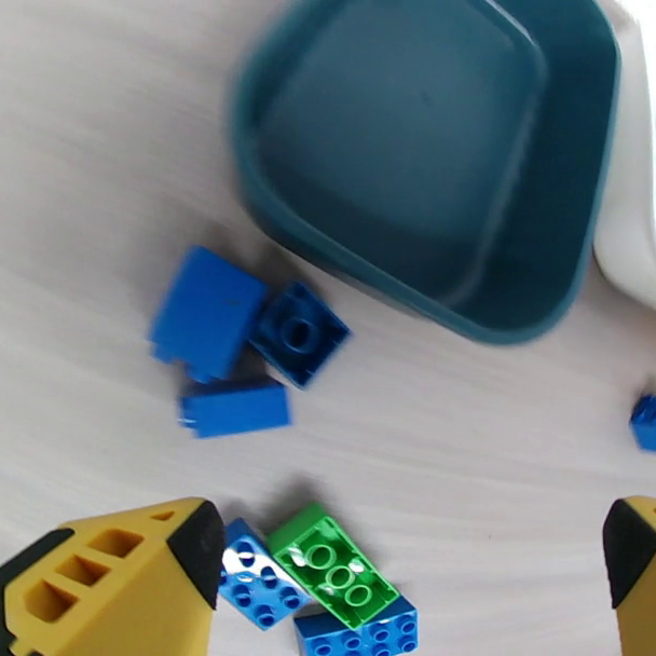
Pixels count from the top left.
(1) To drag the lone blue brick @ (655, 423) away from the green brick @ (330, 568), should I pull it leftward in the picture?
Solution: No.
(2) Scanning the image column by column from right to left, which do you reach first, the lone blue brick @ (655, 423) or the green brick @ (330, 568)?
Solution: The lone blue brick.
